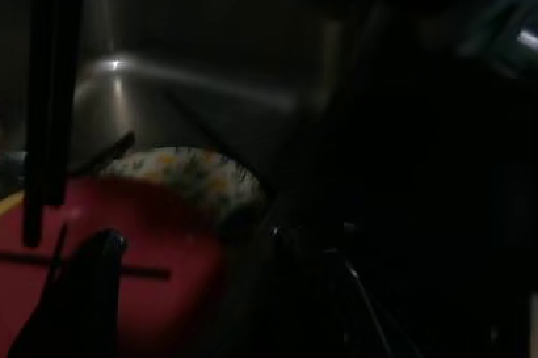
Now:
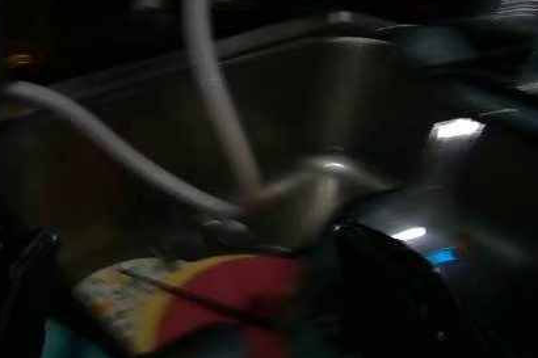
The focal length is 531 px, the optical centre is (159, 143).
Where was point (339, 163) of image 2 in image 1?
[119, 60]
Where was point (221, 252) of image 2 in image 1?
[19, 190]
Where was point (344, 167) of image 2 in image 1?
[124, 63]
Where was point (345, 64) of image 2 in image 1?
out of view
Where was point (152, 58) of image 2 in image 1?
out of view
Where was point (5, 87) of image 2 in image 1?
out of view
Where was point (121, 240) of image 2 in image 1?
out of view
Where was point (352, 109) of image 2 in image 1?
[114, 1]
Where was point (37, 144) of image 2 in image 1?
out of view
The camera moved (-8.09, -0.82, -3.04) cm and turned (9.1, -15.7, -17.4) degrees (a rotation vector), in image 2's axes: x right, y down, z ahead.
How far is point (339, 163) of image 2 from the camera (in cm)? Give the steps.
Same point in image 1: (119, 60)
Lens distortion: small
Without the rotation = (119, 60) rotated by (-9.1, 15.7, 17.4) degrees = (278, 157)
Parallax in x = 278 - 339 = -61 px
Pixels from centre = 278 - 159 = 119 px
Depth = (focal length * move right - pixels from centre * move ahead) / parallax = (531 * (-8.09) - 119 * (-3.04)) / (-61) = (-4295.79 - (-361.76)) / (-61) = -3934.03 / (-61) = 64.5 cm
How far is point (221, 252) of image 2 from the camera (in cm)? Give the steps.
Same point in image 1: (19, 190)
Lens distortion: small
Without the rotation = (19, 190) rotated by (-9.1, 15.7, 17.4) degrees = (144, 251)
Parallax in x = 144 - 221 = -77 px
Pixels from centre = 144 - 159 = -15 px
Depth = (focal length * move right - pixels from centre * move ahead) / parallax = (531 * (-8.09) - (-15) * (-3.04)) / (-77) = (-4295.79 - 45.6) / (-77) = -4341.39 / (-77) = 56.4 cm
